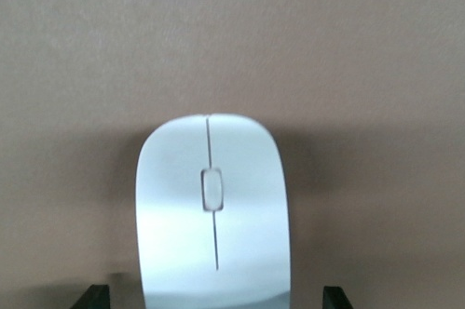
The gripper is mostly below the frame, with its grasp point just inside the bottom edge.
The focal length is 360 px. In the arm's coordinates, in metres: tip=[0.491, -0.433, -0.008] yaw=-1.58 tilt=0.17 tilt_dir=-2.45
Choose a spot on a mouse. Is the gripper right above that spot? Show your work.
Mouse: pixel (212, 206)
Going straight down, the gripper lands at: (216, 294)
Gap right in the picture ≈ 0.000 m
Gap up in the picture ≈ 0.050 m
Picture right, in the arm's axes = (cos(yaw), sin(yaw)) = (cos(-1.58), sin(-1.58)) = (-0.009, -1.000)
Picture up, in the arm's axes = (-sin(yaw), cos(yaw)) = (1.000, -0.009)
Move = gap right * picture right + gap up * picture up = 0.000 * (-0.009, -1.000) + 0.050 * (1.000, -0.009) = (0.050, 0.000) m
Target = tip + move = (0.491, -0.433) + (0.050, 0.000) = (0.541, -0.433) m
Distance to move = sqrt(0.050^2 + 0.000^2) = 0.050 m
Lined up (within 0.02 m)? 0.050 >= 0.02, so no
